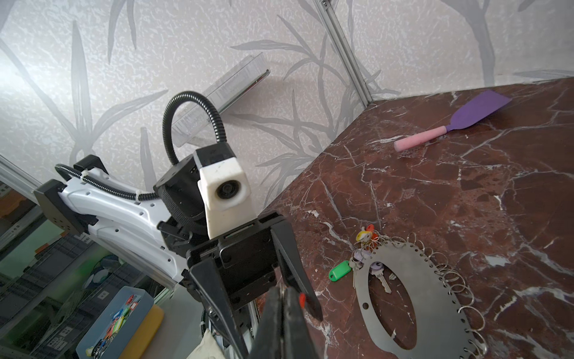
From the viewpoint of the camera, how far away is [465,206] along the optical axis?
324 mm

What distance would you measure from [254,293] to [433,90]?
72.5 cm

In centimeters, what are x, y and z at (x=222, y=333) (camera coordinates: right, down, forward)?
(-4.9, 12.3, 17.4)

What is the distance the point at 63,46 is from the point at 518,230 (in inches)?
39.56

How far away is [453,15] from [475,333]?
0.59 metres

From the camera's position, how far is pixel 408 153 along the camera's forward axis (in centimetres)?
48.1

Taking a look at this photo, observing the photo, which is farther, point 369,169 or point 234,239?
point 369,169

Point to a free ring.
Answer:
[452,275]

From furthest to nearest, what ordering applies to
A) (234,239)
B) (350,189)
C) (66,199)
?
1. (350,189)
2. (66,199)
3. (234,239)

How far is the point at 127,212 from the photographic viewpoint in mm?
307

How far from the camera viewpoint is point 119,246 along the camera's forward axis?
15.16 inches

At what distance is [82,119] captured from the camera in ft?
1.92

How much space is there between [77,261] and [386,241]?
2.39m

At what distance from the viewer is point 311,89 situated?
77.6 cm

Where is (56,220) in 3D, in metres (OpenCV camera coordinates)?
(-0.362, 0.061, 0.328)

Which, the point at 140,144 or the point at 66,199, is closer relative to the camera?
the point at 66,199

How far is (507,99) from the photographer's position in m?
0.38

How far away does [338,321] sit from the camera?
0.33m
